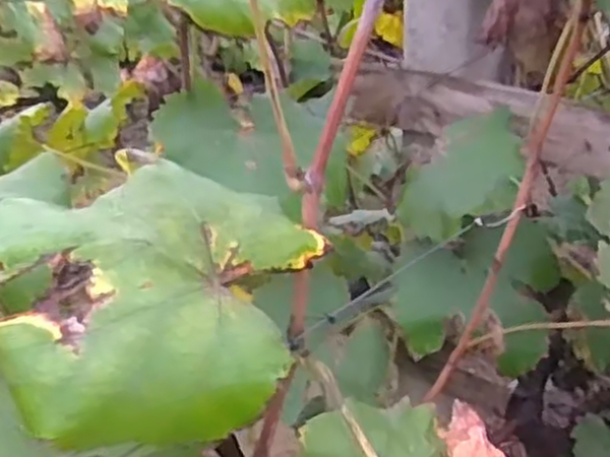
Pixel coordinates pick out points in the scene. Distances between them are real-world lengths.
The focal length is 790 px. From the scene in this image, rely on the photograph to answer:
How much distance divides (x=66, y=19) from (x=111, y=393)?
5.903 feet

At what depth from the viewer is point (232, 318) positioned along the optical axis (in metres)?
0.435

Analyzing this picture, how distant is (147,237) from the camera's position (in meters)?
0.440

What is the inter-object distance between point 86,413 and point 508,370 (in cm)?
48.8

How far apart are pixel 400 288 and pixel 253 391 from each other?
1.438 ft

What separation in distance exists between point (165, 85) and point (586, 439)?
22.84 inches

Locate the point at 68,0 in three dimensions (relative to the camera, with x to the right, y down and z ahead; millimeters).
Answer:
(-590, -570, 2013)

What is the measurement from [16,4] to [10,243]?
160.9 centimetres

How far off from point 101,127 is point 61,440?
474 mm

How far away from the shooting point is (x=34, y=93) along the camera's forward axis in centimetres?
206.9

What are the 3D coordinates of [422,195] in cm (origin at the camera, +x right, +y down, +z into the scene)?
(11.5, -3.2, 76.4)

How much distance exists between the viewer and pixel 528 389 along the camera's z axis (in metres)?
0.970

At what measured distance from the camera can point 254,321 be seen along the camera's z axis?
1.444 ft

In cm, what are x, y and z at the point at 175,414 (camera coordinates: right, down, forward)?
(-6.7, 9.7, 40.7)

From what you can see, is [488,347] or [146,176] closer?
[146,176]

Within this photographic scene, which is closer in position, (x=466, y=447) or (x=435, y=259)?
(x=466, y=447)

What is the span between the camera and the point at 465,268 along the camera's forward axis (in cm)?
79.5

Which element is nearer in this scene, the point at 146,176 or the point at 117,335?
the point at 117,335

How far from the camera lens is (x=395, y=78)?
934 millimetres

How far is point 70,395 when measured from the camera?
39.1 cm

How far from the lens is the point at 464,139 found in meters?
0.787

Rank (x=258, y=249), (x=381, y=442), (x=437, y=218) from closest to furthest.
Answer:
(x=258, y=249), (x=381, y=442), (x=437, y=218)

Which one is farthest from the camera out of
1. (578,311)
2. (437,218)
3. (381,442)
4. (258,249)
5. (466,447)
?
(578,311)
